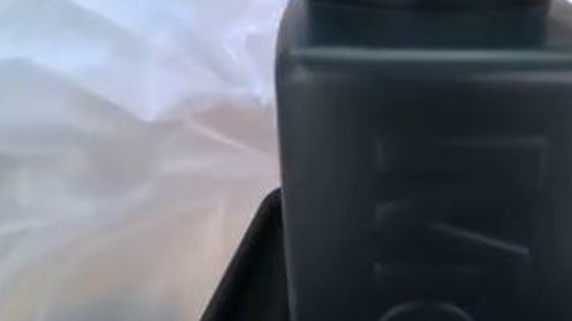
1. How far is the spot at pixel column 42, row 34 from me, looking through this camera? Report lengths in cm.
Approximately 9.8 cm.
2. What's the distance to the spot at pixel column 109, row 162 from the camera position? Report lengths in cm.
About 12.1 cm.
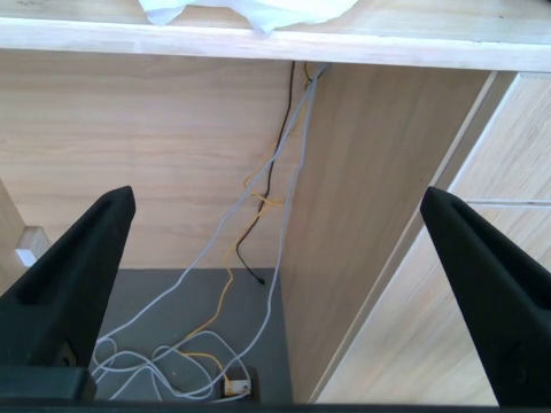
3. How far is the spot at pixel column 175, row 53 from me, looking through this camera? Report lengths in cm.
Approximately 25.0 cm.
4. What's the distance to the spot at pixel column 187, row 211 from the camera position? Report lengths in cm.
About 101.3 cm.
